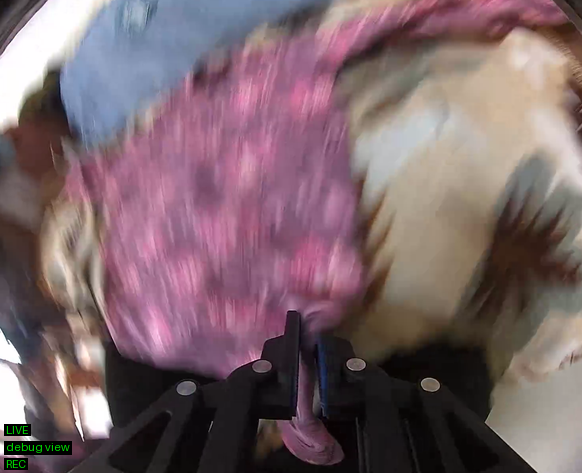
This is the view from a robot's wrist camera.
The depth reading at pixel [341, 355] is 8.3 cm.
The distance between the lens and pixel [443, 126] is 15.8 cm.
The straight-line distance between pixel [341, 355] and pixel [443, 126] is 19.0 cm.
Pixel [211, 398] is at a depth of 6.3 cm.
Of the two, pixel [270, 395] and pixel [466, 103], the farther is pixel [466, 103].
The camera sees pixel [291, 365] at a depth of 7.9 cm.
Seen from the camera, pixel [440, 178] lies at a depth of 15.4 cm.
